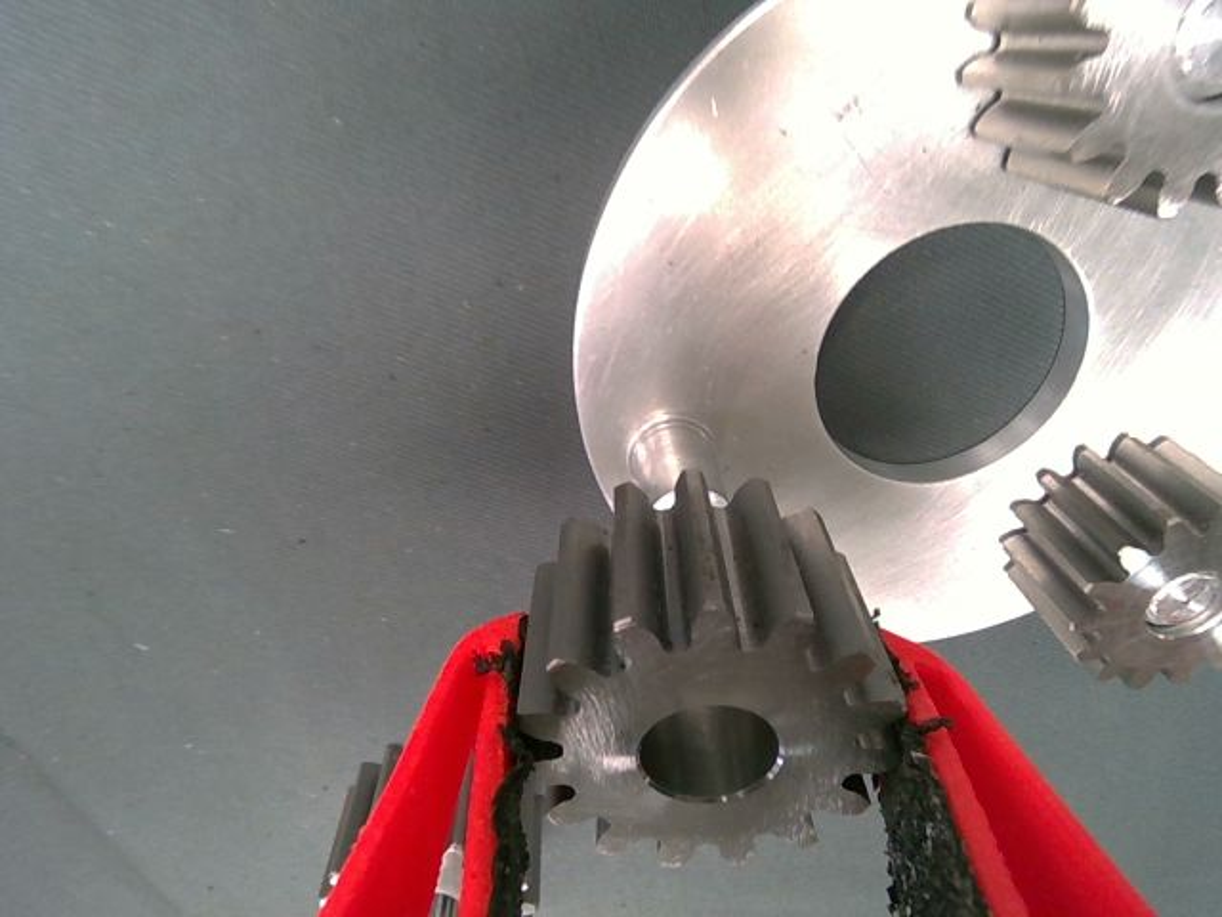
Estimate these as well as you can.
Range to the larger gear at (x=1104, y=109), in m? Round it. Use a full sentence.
The camera is separated from the larger gear at (x=1104, y=109) by 0.09 m.
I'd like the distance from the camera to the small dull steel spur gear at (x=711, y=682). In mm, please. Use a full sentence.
The small dull steel spur gear at (x=711, y=682) lies at roughly 73 mm from the camera.
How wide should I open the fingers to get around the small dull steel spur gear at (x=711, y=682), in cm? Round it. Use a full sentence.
To grasp the small dull steel spur gear at (x=711, y=682), the gripper must open about 4 cm.
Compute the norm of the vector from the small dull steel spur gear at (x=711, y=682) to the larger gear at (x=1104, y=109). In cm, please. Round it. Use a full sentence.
The Euclidean distance from the small dull steel spur gear at (x=711, y=682) to the larger gear at (x=1104, y=109) measures 8 cm.
